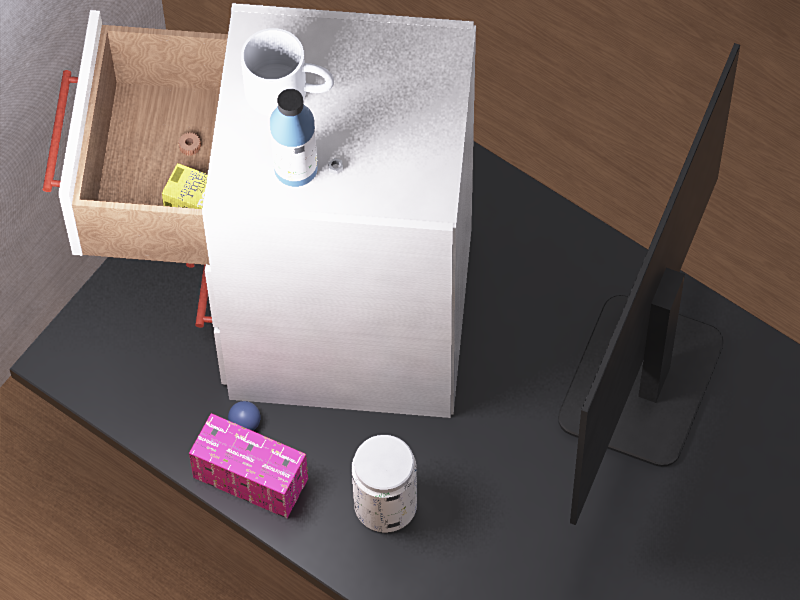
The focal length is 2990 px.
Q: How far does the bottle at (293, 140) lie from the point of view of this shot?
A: about 3.45 metres
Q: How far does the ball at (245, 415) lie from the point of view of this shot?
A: about 3.93 metres
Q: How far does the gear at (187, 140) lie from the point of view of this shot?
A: about 3.76 metres
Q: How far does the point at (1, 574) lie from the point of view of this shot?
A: about 4.64 metres
